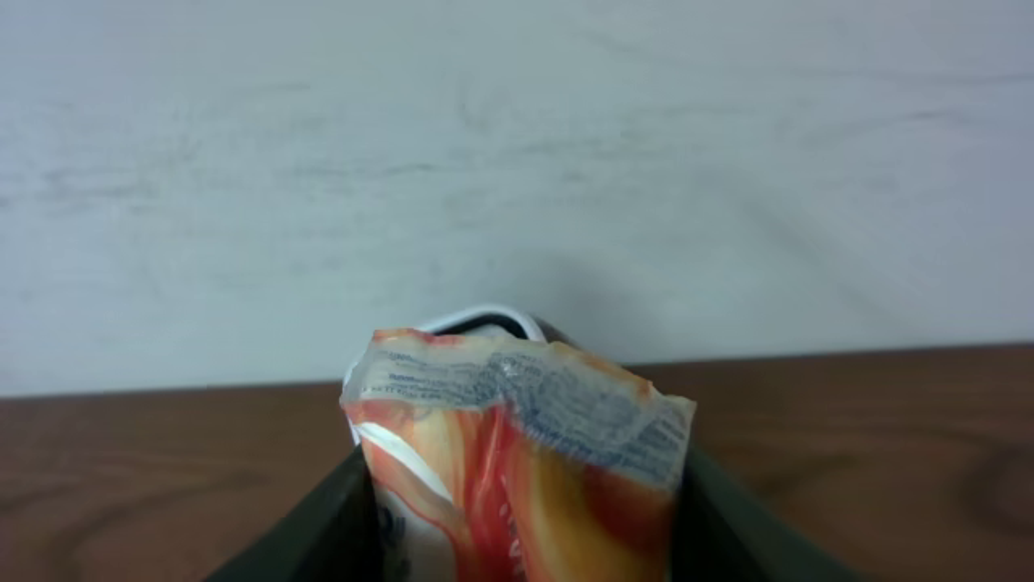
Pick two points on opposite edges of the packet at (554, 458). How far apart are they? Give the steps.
True span ~ 4.6 cm
Edge pixels: (364, 454), (682, 461)
Apparent span = sqrt((682 - 364)**2 + (461 - 454)**2) = 318 px
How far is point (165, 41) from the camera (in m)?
0.198
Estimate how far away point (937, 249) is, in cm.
24.9
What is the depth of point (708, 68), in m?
0.198
